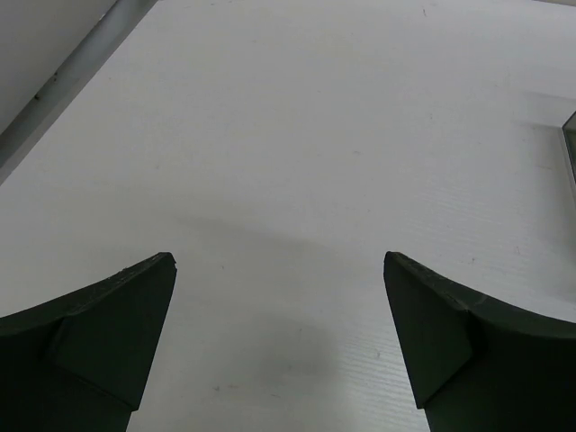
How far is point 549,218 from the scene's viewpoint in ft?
0.817

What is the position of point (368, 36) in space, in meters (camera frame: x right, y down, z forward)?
(0.081, -0.191, 0.362)

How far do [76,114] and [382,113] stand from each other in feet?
0.845

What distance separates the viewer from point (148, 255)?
227 millimetres

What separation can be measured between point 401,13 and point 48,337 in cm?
43.9

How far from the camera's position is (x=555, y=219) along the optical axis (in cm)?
24.9

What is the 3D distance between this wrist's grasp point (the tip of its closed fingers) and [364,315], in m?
0.088

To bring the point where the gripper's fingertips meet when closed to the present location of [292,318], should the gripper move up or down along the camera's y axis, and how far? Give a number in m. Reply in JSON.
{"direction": "down", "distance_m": 0.041}

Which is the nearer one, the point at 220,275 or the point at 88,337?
the point at 88,337

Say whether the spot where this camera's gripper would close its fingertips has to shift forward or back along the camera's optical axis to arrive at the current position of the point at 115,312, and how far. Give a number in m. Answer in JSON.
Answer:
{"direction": "back", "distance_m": 0.048}

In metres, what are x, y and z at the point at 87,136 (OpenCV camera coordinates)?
(-0.162, -0.068, 0.279)

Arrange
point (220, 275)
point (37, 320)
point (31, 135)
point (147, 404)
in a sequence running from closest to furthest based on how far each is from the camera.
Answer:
point (37, 320), point (147, 404), point (220, 275), point (31, 135)

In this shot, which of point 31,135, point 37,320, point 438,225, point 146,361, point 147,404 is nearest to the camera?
point 37,320

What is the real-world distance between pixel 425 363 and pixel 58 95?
1.333 feet

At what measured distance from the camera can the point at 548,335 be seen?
0.195 feet

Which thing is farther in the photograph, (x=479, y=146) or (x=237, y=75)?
(x=237, y=75)

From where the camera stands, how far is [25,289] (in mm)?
213

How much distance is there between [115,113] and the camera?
294 millimetres

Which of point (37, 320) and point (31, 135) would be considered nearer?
point (37, 320)

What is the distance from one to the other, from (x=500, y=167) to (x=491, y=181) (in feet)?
0.058

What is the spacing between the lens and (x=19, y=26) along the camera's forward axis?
1.164 ft

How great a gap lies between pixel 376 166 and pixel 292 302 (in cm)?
12.5

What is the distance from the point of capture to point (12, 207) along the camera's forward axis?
24.3 centimetres

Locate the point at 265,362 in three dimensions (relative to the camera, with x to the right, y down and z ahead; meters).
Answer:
(-0.014, 0.078, 0.195)

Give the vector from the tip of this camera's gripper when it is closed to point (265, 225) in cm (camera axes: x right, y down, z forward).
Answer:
(-1.2, -1.3, 9.1)

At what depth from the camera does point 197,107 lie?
0.982 ft

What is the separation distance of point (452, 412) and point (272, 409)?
4.63 inches
